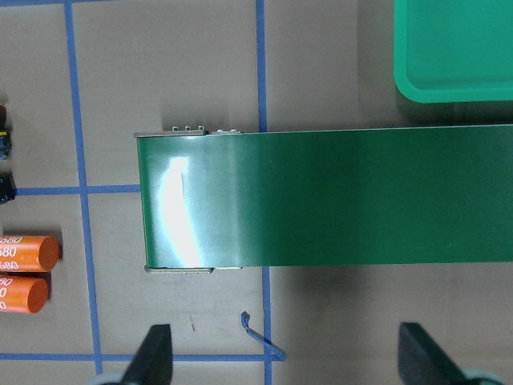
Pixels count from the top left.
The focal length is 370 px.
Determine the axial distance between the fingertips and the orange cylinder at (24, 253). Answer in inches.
Close to 11.8 in.
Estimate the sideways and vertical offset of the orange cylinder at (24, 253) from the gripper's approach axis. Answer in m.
You'd move 0.306 m left and 0.048 m down.
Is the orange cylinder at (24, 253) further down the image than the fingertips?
No.
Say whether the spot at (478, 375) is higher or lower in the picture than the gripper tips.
In the picture, the spot at (478, 375) appears lower than the gripper tips.
